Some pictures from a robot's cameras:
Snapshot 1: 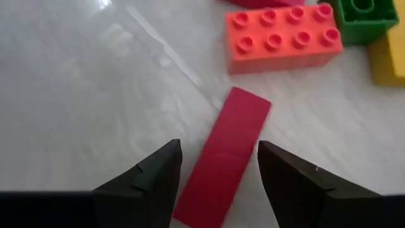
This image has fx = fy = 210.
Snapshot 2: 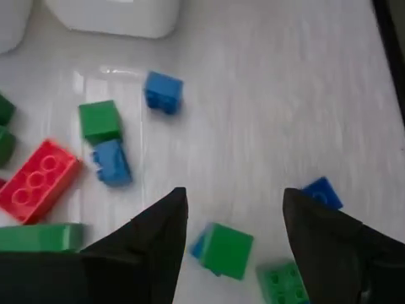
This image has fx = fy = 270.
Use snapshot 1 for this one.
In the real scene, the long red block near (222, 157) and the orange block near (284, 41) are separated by 7.4 centimetres, point to point.
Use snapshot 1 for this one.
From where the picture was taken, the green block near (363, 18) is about 12.2 centimetres away.
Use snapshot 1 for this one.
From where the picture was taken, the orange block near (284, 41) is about 11.7 centimetres away.
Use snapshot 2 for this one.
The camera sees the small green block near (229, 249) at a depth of 19.2 centimetres.
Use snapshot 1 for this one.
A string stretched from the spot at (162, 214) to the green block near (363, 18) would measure 15.3 centimetres.
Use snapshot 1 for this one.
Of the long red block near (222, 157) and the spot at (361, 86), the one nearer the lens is the long red block near (222, 157).
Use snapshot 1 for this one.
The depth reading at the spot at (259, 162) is 11.2 centimetres.
